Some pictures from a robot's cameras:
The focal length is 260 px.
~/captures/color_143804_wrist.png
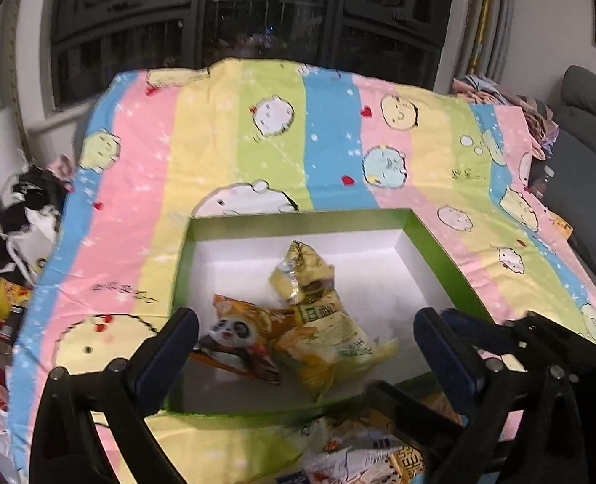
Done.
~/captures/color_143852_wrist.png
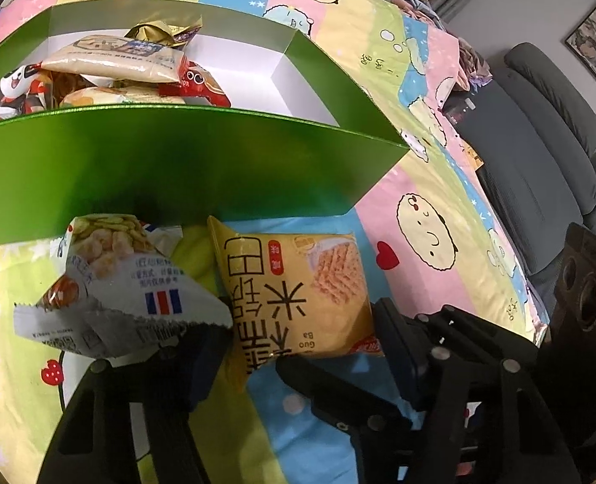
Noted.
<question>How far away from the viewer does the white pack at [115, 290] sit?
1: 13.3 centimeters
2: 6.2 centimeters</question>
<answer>2</answer>
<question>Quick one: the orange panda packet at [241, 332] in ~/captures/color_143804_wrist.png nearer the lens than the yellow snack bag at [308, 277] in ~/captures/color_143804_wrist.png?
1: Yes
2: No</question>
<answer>1</answer>
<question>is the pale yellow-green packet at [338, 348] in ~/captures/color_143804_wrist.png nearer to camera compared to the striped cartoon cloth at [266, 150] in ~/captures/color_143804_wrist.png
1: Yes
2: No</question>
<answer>1</answer>
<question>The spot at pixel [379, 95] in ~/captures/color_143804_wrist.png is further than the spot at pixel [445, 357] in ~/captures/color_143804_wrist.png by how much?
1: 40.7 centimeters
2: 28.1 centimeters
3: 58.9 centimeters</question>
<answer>1</answer>
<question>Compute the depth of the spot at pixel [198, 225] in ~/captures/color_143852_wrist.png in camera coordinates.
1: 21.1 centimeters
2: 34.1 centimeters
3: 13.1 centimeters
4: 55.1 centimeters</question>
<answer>3</answer>
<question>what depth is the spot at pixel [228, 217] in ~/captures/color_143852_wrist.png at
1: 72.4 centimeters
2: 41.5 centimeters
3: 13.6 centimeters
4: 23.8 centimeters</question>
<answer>3</answer>
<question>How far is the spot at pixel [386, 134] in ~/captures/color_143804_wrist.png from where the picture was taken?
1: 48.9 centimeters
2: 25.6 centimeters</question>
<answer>1</answer>
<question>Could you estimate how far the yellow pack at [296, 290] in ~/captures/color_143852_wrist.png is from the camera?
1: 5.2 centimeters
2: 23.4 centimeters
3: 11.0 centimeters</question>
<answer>3</answer>
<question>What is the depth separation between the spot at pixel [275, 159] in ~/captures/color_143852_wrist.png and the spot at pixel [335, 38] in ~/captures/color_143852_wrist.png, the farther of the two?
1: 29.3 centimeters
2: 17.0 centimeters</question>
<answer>1</answer>
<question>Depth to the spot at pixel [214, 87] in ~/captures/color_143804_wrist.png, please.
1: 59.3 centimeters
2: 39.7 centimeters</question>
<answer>2</answer>
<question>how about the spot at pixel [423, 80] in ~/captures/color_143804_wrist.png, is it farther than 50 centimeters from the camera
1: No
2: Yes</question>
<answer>2</answer>
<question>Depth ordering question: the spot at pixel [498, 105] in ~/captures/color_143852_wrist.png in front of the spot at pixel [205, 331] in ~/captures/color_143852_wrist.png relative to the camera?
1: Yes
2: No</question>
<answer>2</answer>
